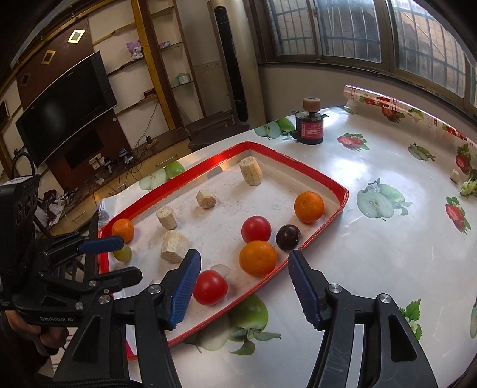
If I put my fingers on the left side of the orange near [259, 258], from the camera's view, are they between the orange near [259, 258] and the chunk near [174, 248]?
Yes.
Would the chunk have to shift left in the image to move horizontally toward the orange near [259, 258]?
No.
